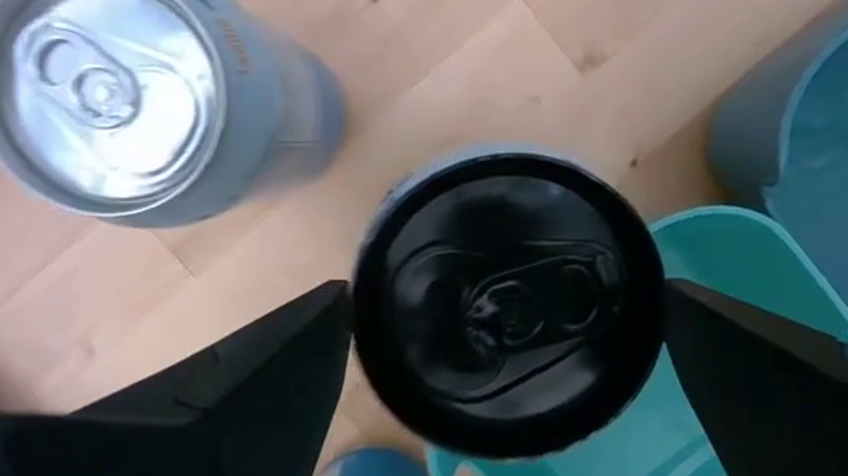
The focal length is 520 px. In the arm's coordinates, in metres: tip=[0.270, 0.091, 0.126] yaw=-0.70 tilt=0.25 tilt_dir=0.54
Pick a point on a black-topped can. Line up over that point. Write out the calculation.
Black-topped can: at (506, 303)
Going straight down, the gripper lands at: (514, 305)
Gap right in the picture ~ -0.005 m
Gap up in the picture ~ 0.005 m
Picture right, in the arm's axes = (cos(yaw), sin(yaw)) = (cos(-0.70), sin(-0.70)) = (0.765, -0.644)
Picture up, in the arm's axes = (-sin(yaw), cos(yaw)) = (0.644, 0.765)
Move = gap right * picture right + gap up * picture up = -0.005 * (0.765, -0.644) + 0.005 * (0.644, 0.765) = (-0.001, 0.007) m
Target = tip + move = (0.270, 0.091) + (-0.001, 0.007) = (0.269, 0.098) m
Length of the move = sqrt((-0.001)**2 + 0.007**2) = 0.007 m
Lined up before moving (within 0.02 m)? 0.007 < 0.02, so yes
